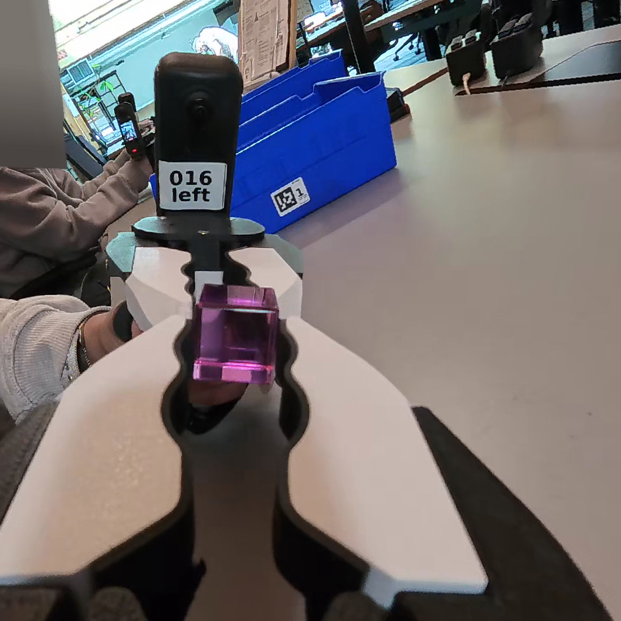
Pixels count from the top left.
<question>Does the blue bin located at (314, 152) lie beyond 1.1 meters of the camera? True or false?</question>
<answer>false</answer>
<question>The grey table located at (559, 333) farther than the spot at pixel (209, 307) by (m)? Just the number.</question>
<answer>0.138</answer>
<question>Estimate, in the real 3D scene, the distance from the blue bin located at (314, 152) to the grey table located at (559, 333). In m, please. Just the number.</question>
<answer>0.359</answer>
<question>The spot at pixel (400, 418) — depth (m)? Just the number.</question>
<answer>0.095</answer>
